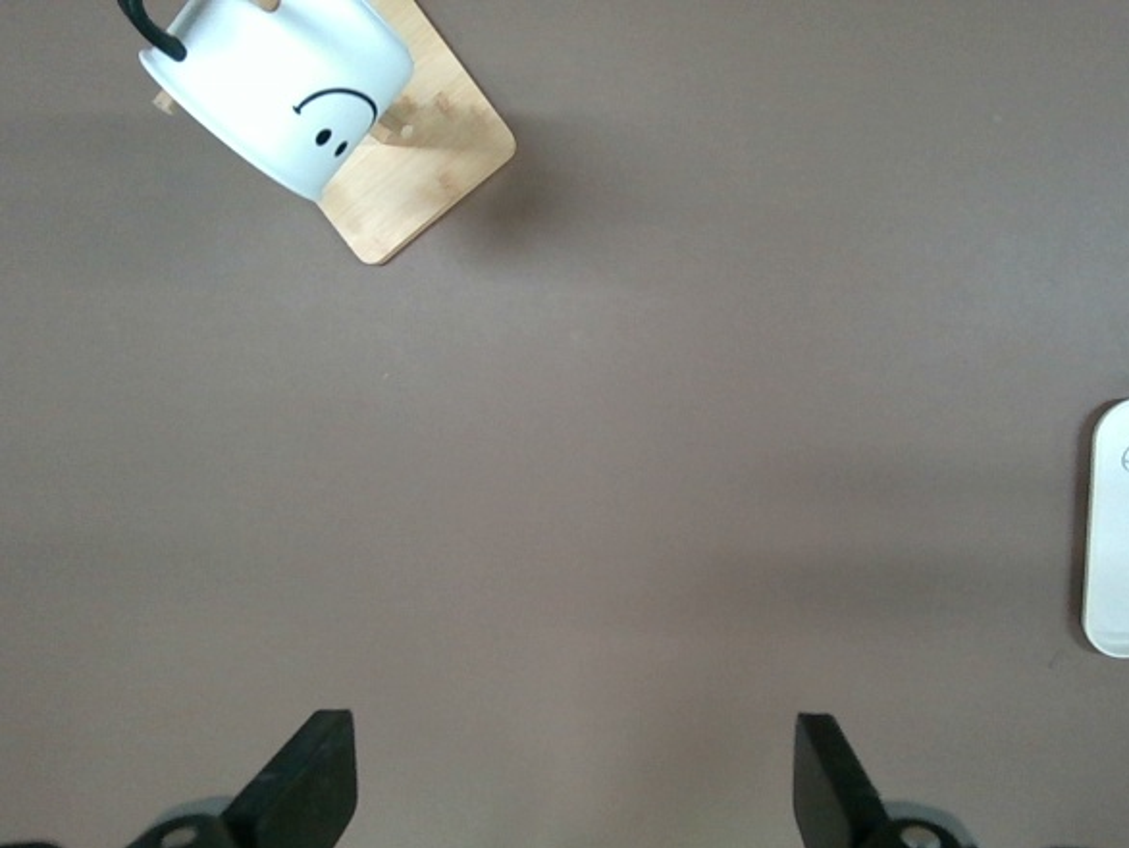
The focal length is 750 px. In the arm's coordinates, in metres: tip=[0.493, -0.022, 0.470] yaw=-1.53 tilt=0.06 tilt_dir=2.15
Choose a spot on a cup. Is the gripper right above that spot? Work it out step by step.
Cup: pixel (289, 81)
Going straight down, the gripper lands at: (639, 477)
Gap right in the picture ≈ -0.137 m
Gap up in the picture ≈ 0.211 m
Picture right, in the arm's axes = (cos(yaw), sin(yaw)) = (cos(-1.53), sin(-1.53)) = (0.041, -0.999)
Picture up, in the arm's axes = (-sin(yaw), cos(yaw)) = (0.999, 0.041)
Move = gap right × picture right + gap up × picture up = -0.137 × (0.041, -0.999) + 0.211 × (0.999, 0.041) = (0.205, 0.146) m
Goal = tip + move = (0.493, -0.022) + (0.205, 0.146) = (0.698, 0.124) m
Length of the move = √(0.205² + 0.146²) = 0.252 m
Lined up (within 0.02 m)? 0.252 ≥ 0.02, so no
